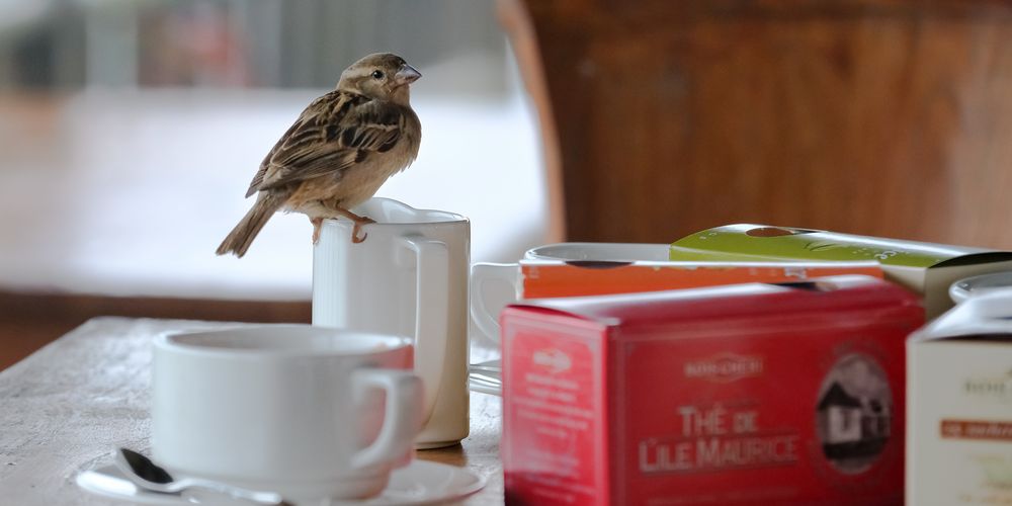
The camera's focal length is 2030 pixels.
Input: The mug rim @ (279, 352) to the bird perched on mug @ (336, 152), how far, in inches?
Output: 13.8 in
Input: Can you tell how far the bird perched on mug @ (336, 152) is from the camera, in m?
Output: 1.138 m
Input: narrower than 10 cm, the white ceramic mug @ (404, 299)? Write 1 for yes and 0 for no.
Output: 1
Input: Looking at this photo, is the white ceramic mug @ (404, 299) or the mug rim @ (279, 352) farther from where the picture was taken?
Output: the white ceramic mug
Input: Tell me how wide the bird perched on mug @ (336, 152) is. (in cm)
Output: 6.0 cm
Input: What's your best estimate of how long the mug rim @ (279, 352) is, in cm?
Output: 10.5 cm
